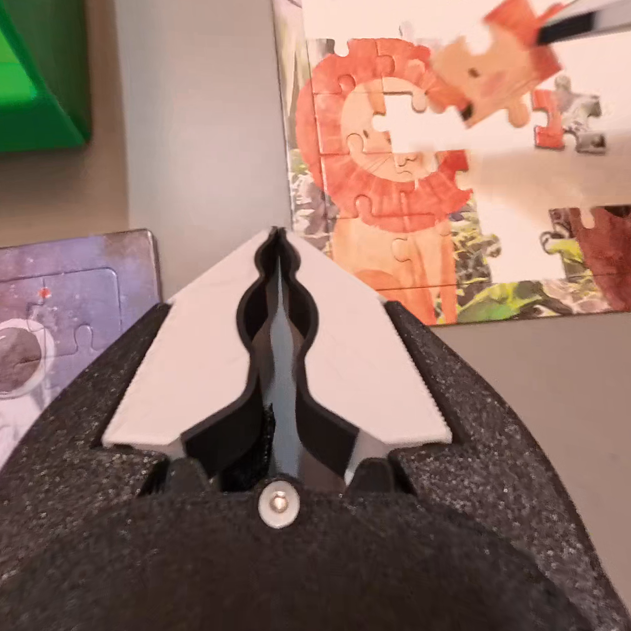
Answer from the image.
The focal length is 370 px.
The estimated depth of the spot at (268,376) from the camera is 14.5 cm.
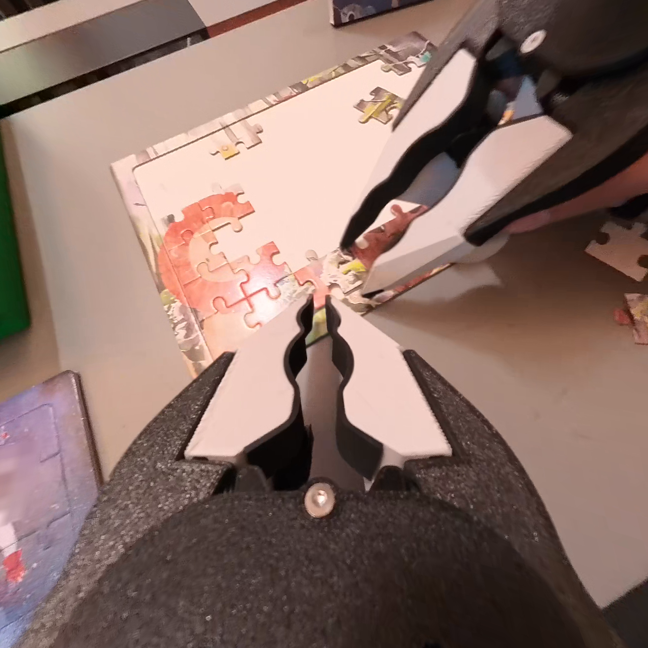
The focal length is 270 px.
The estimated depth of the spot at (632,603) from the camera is 11.5 cm.
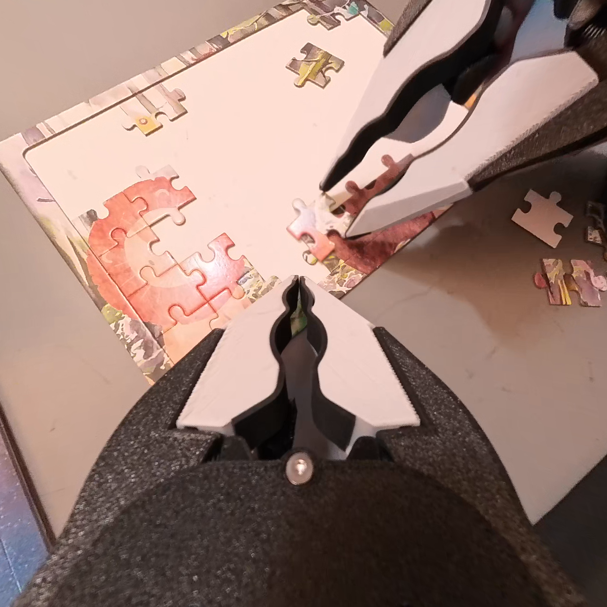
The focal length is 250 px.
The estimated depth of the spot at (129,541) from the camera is 4.2 cm.
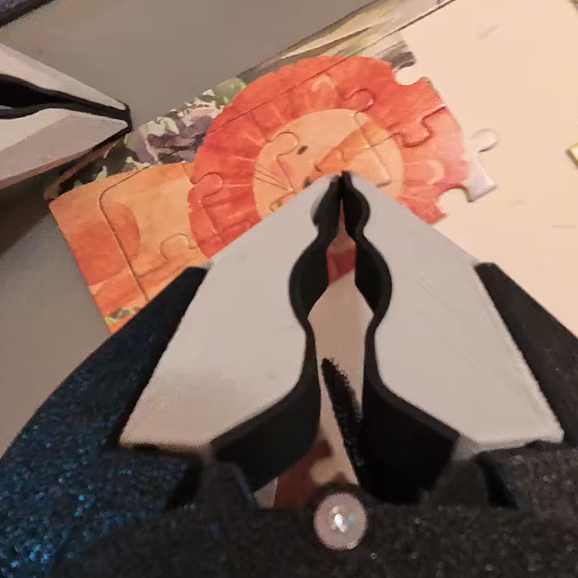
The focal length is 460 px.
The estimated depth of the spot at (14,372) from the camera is 17.8 cm.
